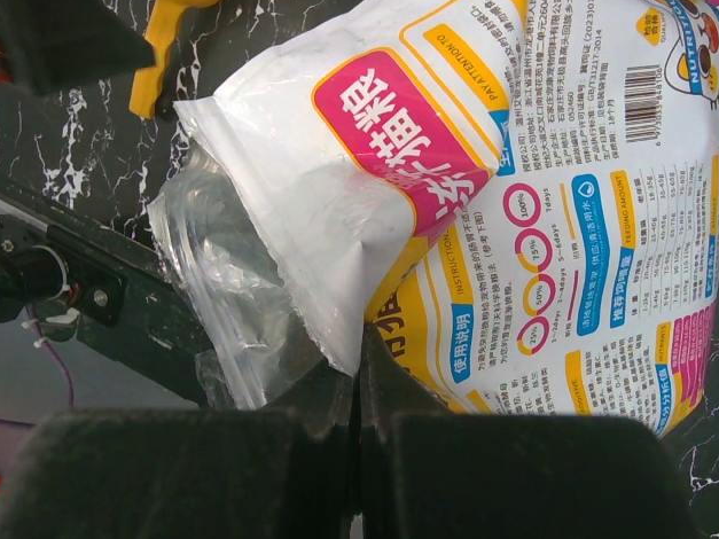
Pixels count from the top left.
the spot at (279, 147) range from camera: 14 centimeters.
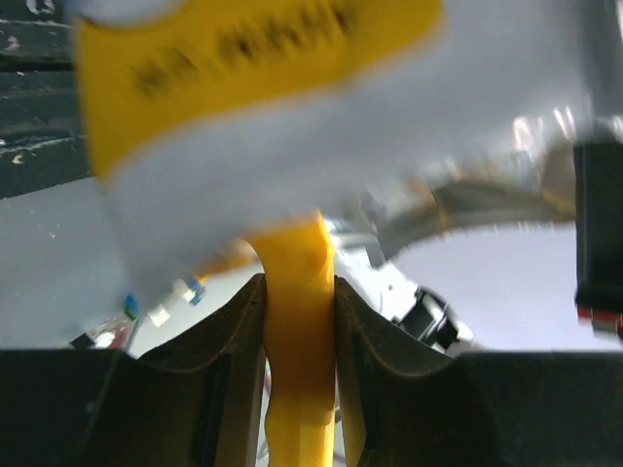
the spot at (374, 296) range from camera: 42 centimeters.
